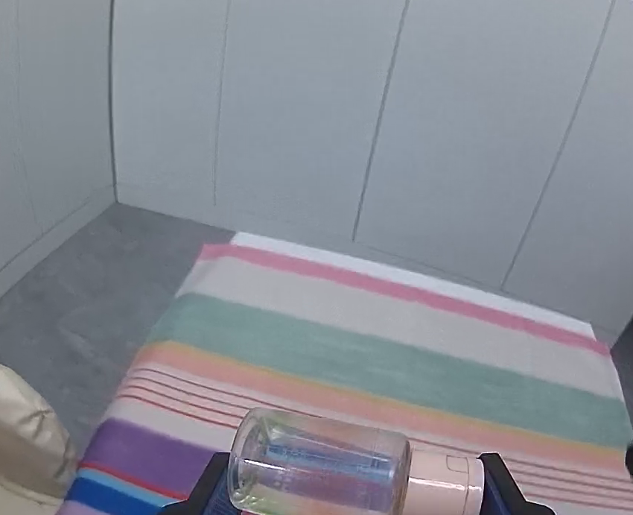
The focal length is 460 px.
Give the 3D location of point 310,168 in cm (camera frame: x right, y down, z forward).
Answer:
(-1.8, -25.8, 130.0)

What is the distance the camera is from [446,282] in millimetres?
616

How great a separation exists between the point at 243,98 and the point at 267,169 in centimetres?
22.8

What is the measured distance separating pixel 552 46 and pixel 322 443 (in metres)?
1.127

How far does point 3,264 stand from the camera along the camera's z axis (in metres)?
1.114

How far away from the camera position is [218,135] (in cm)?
133.8

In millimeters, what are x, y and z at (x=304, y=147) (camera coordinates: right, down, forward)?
(-35, -314, 1272)

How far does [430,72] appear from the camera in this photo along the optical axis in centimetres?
105.4

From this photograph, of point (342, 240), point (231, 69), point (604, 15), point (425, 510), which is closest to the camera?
point (425, 510)

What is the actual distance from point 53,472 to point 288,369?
253mm

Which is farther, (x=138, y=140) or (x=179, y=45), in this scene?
(x=138, y=140)

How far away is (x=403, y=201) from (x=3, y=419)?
1.121 meters

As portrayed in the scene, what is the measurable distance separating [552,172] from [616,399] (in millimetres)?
753

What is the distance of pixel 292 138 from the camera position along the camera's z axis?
127.4cm

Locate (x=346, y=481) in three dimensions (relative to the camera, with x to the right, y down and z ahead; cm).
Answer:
(0.6, 5.0, 9.3)

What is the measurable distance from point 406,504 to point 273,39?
4.066ft

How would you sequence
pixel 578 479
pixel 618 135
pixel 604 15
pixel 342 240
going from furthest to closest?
pixel 342 240 > pixel 618 135 > pixel 604 15 > pixel 578 479

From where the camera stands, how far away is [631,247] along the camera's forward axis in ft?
3.487

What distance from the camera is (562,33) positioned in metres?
0.882

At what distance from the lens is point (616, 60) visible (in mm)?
857

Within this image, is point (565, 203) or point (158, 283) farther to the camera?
point (158, 283)

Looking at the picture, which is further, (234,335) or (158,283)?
(158,283)

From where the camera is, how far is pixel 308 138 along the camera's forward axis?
49.44 inches
